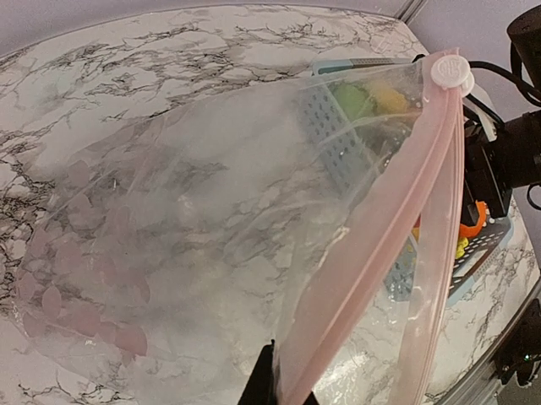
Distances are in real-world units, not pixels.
Operator: I'd like to know the distance between the point at [250, 197] and the point at [280, 149].
Robot: About 7.4 centimeters
Operator: Report the point-to-point distance between the point at [249, 336] and the point at [414, 24].
Robot: About 78.9 centimeters
Operator: is the camera less than 60 centimeters away from the point at [280, 149]
(Y/N)
Robot: Y
Operator: Is the point at [249, 336] farther from the camera than the point at [414, 24], or is it the other way around?
Robot: The point at [414, 24]
Operator: Can you tell how far the point at [77, 152] is from the camera?
Robot: About 26.8 centimeters
Operator: Can you tell if the point at [87, 273] is closer to the camera than the point at [250, 197]? (Y/N)
Robot: Y
